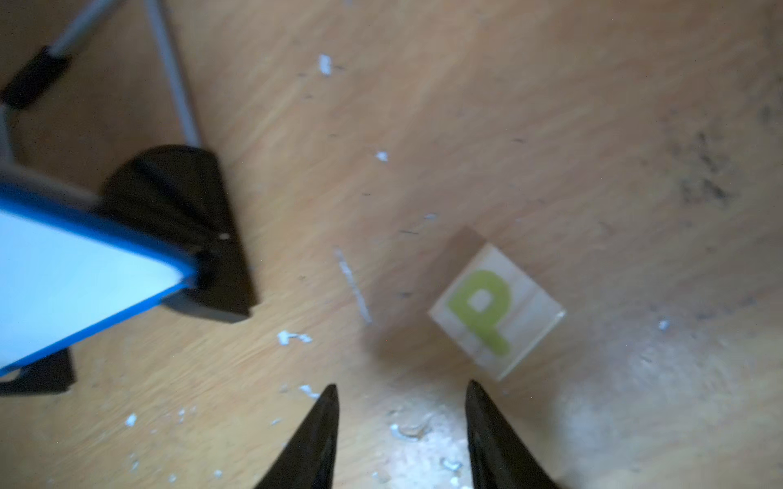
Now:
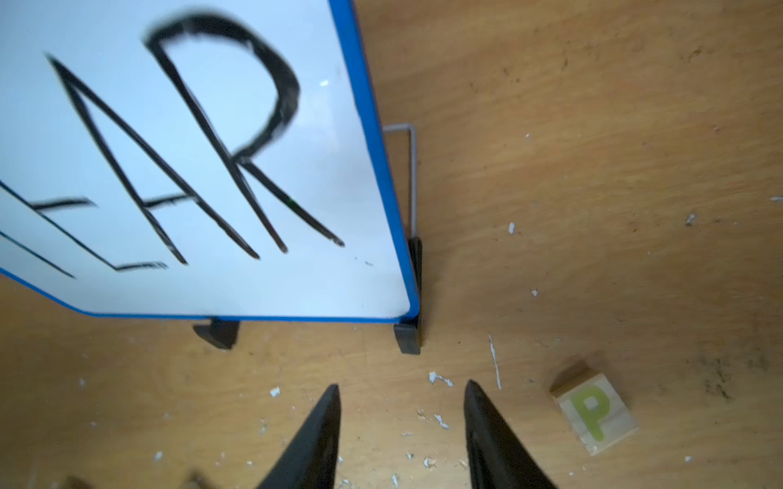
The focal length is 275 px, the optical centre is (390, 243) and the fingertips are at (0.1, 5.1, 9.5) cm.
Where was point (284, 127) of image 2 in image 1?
out of view
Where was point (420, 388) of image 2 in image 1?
[274, 359]
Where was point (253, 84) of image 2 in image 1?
out of view
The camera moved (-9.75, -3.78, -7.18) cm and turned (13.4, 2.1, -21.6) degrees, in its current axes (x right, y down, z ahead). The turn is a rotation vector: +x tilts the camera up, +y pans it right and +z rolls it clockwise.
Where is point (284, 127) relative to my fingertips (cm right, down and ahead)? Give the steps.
Match in image 1: out of view, so can't triangulate
Depth by eye ≈ 10.0 cm
Right of the camera ≈ -3.9 cm
Down from the camera ≈ -4.0 cm
From the fingertips = (right, down, depth) − fingertips = (-3.9, -4.0, 10.0) − (0.1, 5.1, 9.5) = (-4.0, -9.1, 0.5) cm
Between the fingers? no
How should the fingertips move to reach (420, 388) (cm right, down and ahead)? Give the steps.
Match in image 1: (274, 359)
Lens distortion: small
With the camera's turn undone = (274, 359) rotated by (-13.4, -2.1, 21.6) degrees = (195, 382)
Shift in x = 195 − 420 = -225 px
Pixels from centre = 195 − 390 = -195 px
Depth = (focal length × move right − pixels from centre × move ahead) / shift = (275 × (-9.75) − (-195) × (-7.18)) / (-225) = (-2681.25 − 1400.1) / (-225) = -4081.35 / (-225) = 18.1 cm
Right of the camera ≈ 1.9 cm
Down from the camera ≈ 8.9 cm
From the fingertips = (right, down, depth) − fingertips = (1.9, 8.9, 18.1) − (0.1, 5.1, 9.5) = (1.8, 3.8, 8.6) cm
Between the fingers? no
